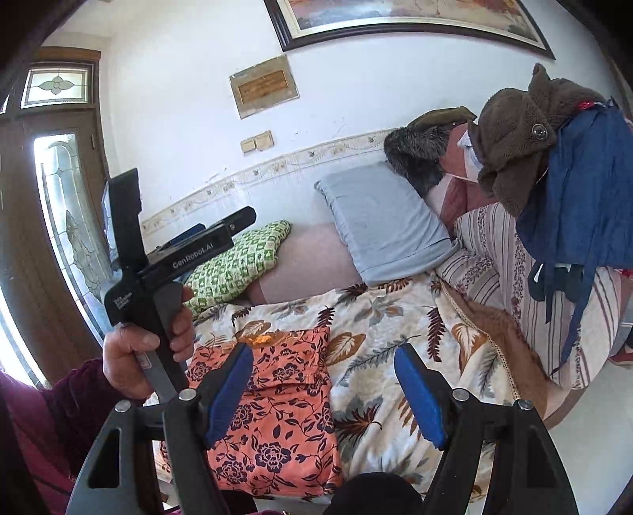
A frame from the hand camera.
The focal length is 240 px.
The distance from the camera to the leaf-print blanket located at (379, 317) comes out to 72.9 centimetres.
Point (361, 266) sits 82.9 centimetres from the camera.
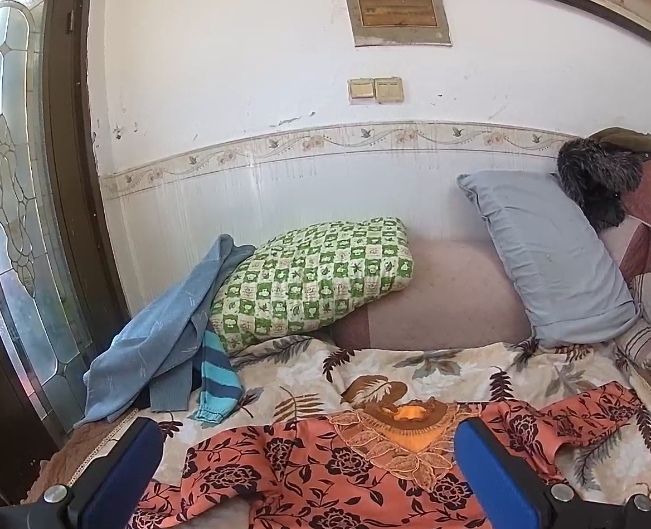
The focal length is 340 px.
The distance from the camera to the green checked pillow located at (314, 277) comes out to 81.3 centimetres.
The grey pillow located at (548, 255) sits 72.3 centimetres from the camera.
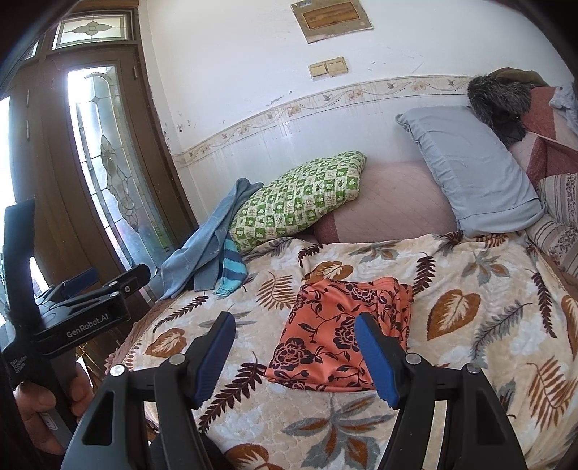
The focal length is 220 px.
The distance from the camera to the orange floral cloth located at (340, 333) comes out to 38.2 centimetres.
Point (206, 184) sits 130.1 centimetres from the camera.
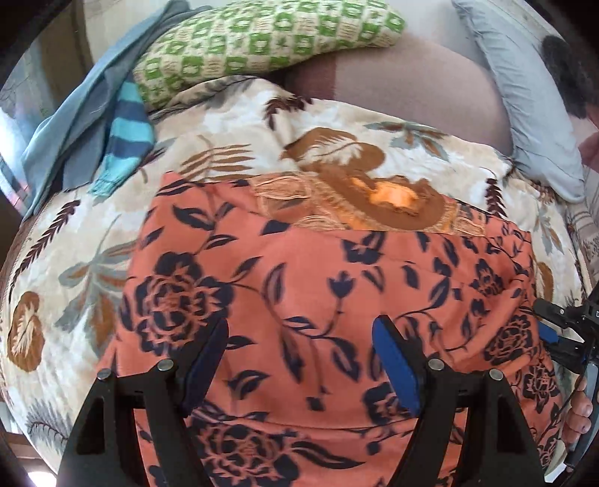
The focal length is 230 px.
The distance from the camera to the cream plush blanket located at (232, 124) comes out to 30.3 centimetres.
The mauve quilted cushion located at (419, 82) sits 31.7 centimetres from the camera.
